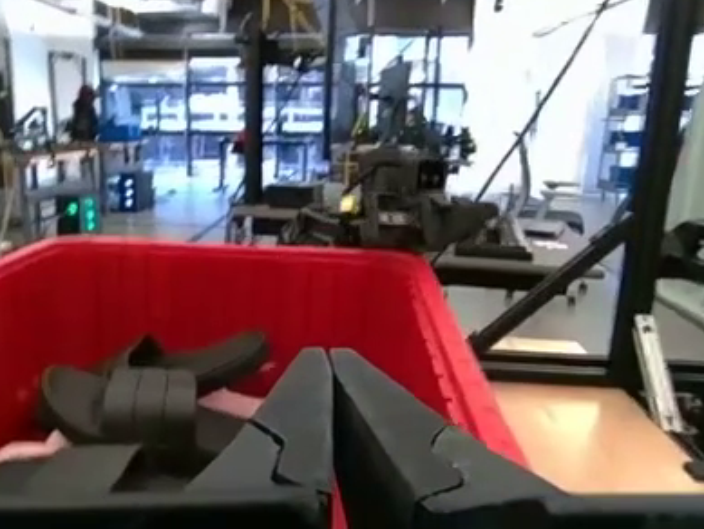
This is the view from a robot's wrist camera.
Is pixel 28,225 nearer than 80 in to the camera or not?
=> nope
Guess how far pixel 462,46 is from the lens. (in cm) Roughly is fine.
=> That's 539 cm.
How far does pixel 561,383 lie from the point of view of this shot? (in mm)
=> Roughly 852 mm from the viewpoint.
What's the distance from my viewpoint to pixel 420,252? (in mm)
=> It's 676 mm away.
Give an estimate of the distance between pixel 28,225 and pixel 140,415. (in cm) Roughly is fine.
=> approx 512 cm
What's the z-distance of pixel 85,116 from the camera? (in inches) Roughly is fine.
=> Roughly 216 in from the viewpoint.
